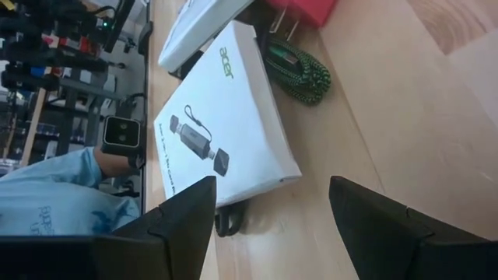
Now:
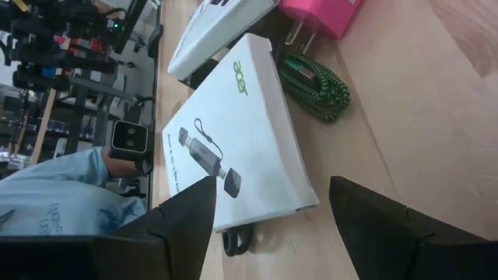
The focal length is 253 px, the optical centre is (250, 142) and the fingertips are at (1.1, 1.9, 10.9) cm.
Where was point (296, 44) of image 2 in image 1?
[280, 32]
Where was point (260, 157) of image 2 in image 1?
[246, 137]
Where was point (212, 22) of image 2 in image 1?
[200, 12]
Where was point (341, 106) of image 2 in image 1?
[322, 88]
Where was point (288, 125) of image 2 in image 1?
[272, 105]
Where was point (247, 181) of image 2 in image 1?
[235, 159]
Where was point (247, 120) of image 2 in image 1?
[233, 101]
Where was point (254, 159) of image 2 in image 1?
[242, 139]
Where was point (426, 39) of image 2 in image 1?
[398, 23]
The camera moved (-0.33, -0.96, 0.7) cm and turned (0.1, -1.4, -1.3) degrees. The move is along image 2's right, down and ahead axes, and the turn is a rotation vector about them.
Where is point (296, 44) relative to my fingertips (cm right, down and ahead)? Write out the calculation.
Same point in image 1: (280, 32)
Lens distortion: small
With the camera's turn undone = (280, 32) rotated by (-0.1, 1.4, 1.3) degrees = (289, 33)
Shift in y = 33 - 44 = -11 px
Pixels from centre = 33 - 142 = -109 px
Depth = (focal length * move down - pixels from centre * move ahead) / shift = (253 * (-0.96) - (-109) * 0.7) / (-11) = (-242.88 - (-76.3)) / (-11) = -166.58 / (-11) = 15.1 cm
Right of the camera = (x - centre x) * depth / focal length = (296 - 250) * 15.1 / 253 = 2.7 cm
Down from the camera = (y - centre y) * depth / focal length = (44 - 142) * 15.1 / 253 = -5.8 cm
Offset = (right, down, depth) - fingertips = (2.7, -5.8, 15.1) - (1.1, 1.9, 10.9) = (1.6, -7.7, 4.2) cm
Between the fingers? no
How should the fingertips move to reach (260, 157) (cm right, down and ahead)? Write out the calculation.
Same point in image 1: (246, 137)
Lens distortion: small
With the camera's turn undone = (246, 137) rotated by (-0.1, 1.4, 1.3) degrees = (252, 137)
Shift in y = 137 - 157 = -20 px
Pixels from centre = 137 - 142 = -5 px
Depth = (focal length * move down - pixels from centre * move ahead) / shift = (253 * (-0.96) - (-5) * 0.7) / (-20) = (-242.88 - (-3.5)) / (-20) = -239.38 / (-20) = 12.0 cm
Right of the camera = (x - centre x) * depth / focal length = (260 - 250) * 12.0 / 253 = 0.5 cm
Down from the camera = (y - centre y) * depth / focal length = (157 - 142) * 12.0 / 253 = 0.7 cm
Offset = (right, down, depth) - fingertips = (0.5, 0.7, 12.0) - (1.1, 1.9, 10.9) = (-0.6, -1.2, 1.1) cm
Between the fingers? maybe
